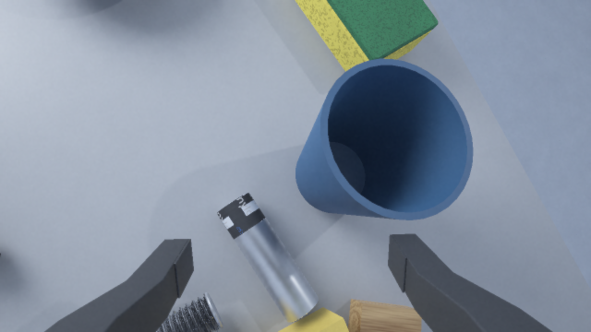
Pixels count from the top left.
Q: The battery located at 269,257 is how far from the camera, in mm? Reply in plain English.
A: The battery located at 269,257 appears at a camera distance of 176 millimetres.
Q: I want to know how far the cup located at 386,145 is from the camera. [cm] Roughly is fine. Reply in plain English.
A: Along the camera's viewing axis, the cup located at 386,145 is 19 centimetres out.
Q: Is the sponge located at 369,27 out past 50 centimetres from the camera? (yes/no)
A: No.
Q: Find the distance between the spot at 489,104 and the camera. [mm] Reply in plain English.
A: Measured from the camera, the spot at 489,104 is 1206 millimetres away.
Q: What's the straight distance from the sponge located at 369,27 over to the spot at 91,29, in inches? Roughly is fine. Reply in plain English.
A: Measured in 3D, the distance from the sponge located at 369,27 to the spot at 91,29 is 7 inches.
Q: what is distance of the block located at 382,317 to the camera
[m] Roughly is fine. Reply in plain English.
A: The depth of the block located at 382,317 is 0.19 metres.
